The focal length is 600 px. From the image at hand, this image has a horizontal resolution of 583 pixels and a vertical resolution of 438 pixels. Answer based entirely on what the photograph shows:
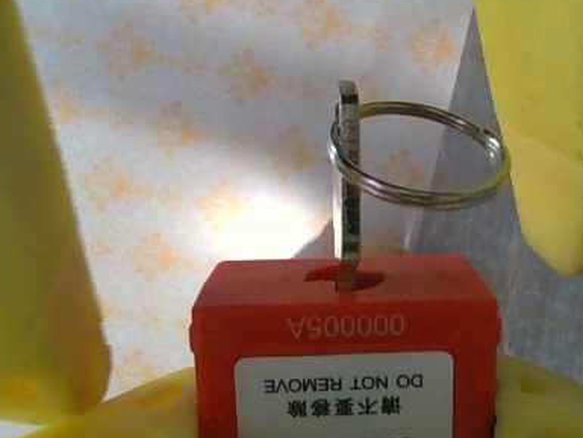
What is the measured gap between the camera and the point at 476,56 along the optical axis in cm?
56.5

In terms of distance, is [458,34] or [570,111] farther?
[458,34]

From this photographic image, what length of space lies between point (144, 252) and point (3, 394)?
2.027ft

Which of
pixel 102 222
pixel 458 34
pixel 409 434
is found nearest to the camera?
pixel 409 434

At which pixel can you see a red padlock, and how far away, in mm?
(346, 400), 74 mm

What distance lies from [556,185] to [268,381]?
0.163 ft

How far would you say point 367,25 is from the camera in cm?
60.6

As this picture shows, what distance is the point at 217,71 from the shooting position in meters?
0.62

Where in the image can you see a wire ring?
[421,155]

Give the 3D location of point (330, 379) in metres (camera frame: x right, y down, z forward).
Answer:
(0.005, 0.019, 0.073)

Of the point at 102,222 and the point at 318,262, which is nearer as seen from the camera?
the point at 318,262

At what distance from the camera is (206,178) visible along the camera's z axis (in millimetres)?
651

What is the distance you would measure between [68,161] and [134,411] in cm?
61.2

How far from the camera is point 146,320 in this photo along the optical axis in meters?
0.69

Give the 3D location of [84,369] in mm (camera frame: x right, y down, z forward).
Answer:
(-25, 18, 75)

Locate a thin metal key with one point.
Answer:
(349, 190)

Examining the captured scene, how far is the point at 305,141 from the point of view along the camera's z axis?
639mm

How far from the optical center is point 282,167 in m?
0.65

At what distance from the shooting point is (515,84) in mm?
89
